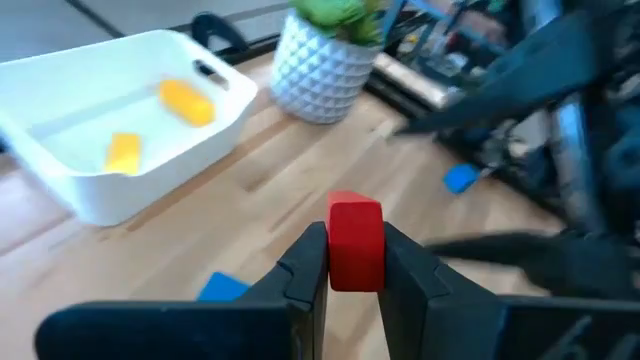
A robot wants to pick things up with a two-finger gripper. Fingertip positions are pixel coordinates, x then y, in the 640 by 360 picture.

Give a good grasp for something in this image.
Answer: [[442, 168], [472, 193]]

